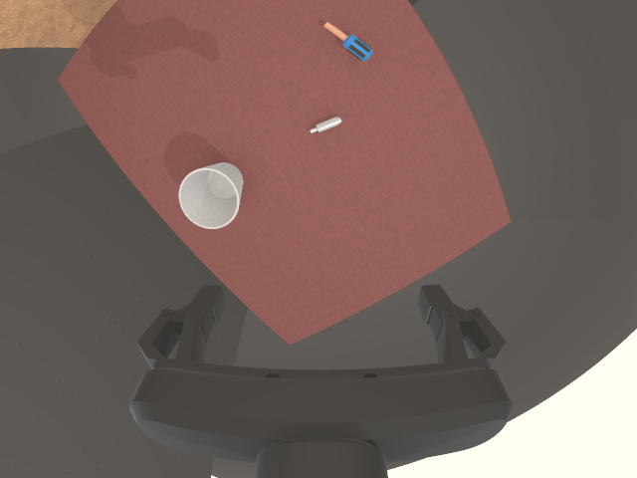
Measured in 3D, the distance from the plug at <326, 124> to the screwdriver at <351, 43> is 12.1 cm.
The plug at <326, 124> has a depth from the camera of 38.8 cm.
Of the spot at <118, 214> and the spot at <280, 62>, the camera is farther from the spot at <118, 214>.
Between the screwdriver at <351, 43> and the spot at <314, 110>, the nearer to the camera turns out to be the screwdriver at <351, 43>.
